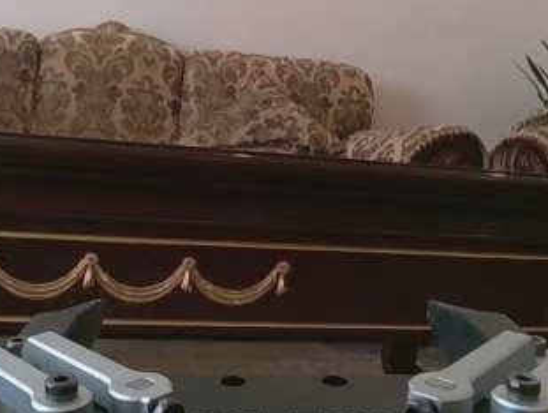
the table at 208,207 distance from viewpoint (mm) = 759
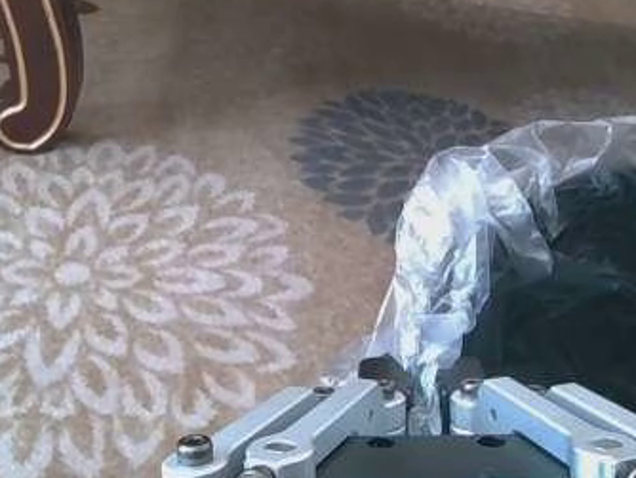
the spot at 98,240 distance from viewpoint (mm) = 777
